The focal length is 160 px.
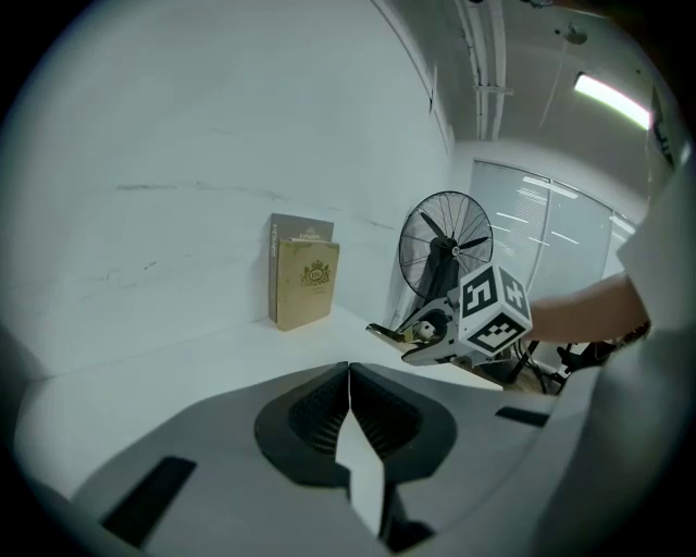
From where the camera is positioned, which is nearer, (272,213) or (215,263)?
(215,263)

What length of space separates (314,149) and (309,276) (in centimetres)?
33.2

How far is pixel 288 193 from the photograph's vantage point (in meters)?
0.353

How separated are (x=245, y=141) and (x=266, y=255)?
24.9 cm

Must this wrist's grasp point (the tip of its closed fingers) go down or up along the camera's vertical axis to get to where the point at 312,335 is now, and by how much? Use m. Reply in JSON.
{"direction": "down", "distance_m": 0.090}

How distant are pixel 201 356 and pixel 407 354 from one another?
394mm

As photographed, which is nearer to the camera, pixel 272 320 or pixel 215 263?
pixel 215 263

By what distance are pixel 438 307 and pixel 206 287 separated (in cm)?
44.5

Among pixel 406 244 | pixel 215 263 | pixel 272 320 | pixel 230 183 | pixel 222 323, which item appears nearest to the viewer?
pixel 230 183

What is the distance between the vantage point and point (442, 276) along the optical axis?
3.628 feet

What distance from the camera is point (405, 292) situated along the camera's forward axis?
147.3 cm

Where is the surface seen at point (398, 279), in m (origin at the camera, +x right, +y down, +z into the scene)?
(0.382, -0.005, 1.208)

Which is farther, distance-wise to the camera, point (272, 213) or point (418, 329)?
point (272, 213)

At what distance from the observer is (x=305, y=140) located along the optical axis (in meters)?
0.326

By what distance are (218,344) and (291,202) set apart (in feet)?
1.210

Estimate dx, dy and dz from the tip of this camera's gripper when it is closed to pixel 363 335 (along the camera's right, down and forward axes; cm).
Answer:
(3.7, 10.7, 34.3)

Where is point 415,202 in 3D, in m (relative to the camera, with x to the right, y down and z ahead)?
(0.464, -0.526, 1.016)

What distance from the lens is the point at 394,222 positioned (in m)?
0.841

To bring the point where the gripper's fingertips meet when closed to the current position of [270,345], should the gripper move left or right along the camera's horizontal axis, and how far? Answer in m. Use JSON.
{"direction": "left", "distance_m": 0.183}

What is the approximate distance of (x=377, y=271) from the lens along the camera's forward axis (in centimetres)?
87.5

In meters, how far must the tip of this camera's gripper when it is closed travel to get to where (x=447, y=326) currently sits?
0.175

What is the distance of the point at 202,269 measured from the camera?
0.260 metres

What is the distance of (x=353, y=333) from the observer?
0.450 meters

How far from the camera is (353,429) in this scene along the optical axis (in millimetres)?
217

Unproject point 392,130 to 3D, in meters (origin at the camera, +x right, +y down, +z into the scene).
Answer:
(0.194, -0.659, 0.560)

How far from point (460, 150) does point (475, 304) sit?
2.726m

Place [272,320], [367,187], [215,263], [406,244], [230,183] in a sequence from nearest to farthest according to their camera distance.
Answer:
[230,183]
[215,263]
[272,320]
[367,187]
[406,244]
